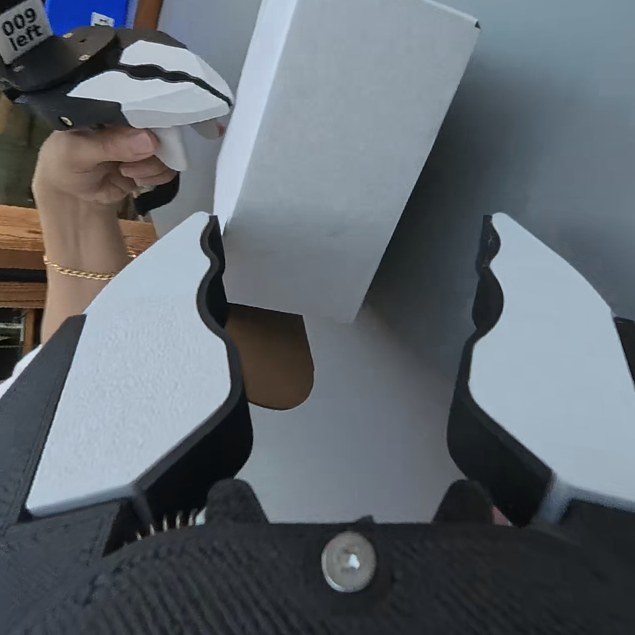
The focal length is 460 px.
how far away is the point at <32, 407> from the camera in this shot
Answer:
7.8 cm.
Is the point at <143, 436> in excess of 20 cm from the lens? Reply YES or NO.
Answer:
NO.
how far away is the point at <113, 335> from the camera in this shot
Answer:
8.8 cm.
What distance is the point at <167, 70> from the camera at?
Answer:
24.7 cm.
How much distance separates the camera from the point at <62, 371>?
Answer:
8.3 cm.
